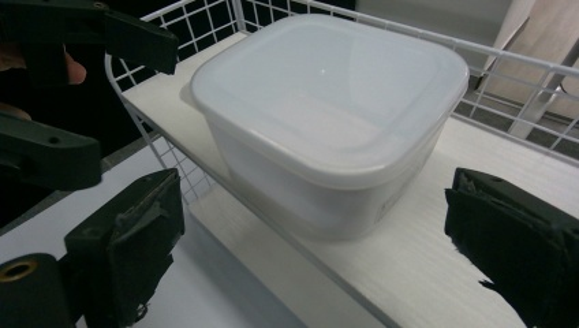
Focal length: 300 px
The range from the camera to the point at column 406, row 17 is 61 in.
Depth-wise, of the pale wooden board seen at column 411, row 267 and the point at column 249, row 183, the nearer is the pale wooden board seen at column 411, row 267.
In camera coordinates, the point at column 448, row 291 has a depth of 6 in.
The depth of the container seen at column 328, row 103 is 6 in.
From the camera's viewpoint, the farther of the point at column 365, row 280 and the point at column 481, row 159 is the point at column 481, row 159.
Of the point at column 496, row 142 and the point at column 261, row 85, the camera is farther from the point at column 496, row 142.
